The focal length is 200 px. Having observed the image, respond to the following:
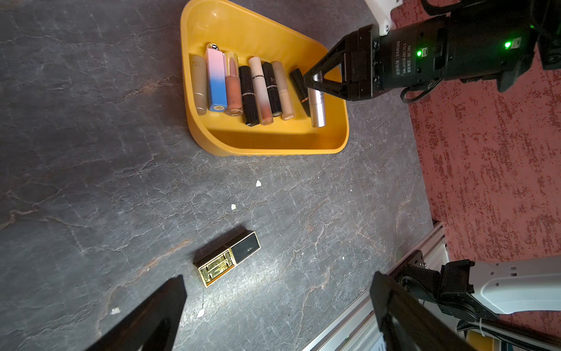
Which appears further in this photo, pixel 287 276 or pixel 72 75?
pixel 287 276

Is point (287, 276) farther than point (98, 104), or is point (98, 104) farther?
point (287, 276)

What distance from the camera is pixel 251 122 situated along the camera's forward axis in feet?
0.883

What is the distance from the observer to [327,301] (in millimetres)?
335

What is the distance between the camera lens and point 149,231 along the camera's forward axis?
0.676 feet

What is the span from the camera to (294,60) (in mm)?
326

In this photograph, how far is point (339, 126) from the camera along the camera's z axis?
1.082 ft

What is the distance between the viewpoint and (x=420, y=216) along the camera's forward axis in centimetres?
58.6

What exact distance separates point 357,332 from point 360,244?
0.148 metres

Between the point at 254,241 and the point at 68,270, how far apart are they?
6.70 inches

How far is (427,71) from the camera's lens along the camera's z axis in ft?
0.635

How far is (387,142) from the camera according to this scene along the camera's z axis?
53.4 cm

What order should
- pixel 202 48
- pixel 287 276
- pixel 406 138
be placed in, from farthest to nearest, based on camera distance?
1. pixel 406 138
2. pixel 287 276
3. pixel 202 48

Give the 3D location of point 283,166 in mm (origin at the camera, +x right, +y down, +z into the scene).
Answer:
(8, -12, 320)

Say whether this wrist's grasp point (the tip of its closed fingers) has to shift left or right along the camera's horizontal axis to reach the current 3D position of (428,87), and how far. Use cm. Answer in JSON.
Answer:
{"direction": "right", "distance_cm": 15.8}

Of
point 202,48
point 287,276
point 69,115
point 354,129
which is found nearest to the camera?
point 69,115

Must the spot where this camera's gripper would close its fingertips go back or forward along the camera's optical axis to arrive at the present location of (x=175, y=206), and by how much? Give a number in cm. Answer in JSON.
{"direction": "forward", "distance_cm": 12.8}

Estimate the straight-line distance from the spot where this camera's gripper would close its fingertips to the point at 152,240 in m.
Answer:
0.174

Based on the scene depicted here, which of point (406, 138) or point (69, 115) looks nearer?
point (69, 115)

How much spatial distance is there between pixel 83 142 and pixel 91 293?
0.423 feet

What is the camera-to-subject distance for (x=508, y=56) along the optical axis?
6.26 inches

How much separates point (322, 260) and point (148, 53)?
14.54 inches

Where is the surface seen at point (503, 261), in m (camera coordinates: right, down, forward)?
(0.647, 0.234, 0.566)

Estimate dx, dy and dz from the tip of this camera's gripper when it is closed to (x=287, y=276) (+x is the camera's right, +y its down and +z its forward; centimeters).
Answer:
(1.4, 9.4, 20.0)

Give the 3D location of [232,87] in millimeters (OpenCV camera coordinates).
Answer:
(-60, -106, 258)

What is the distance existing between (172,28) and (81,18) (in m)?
0.086

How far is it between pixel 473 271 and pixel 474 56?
0.361 metres
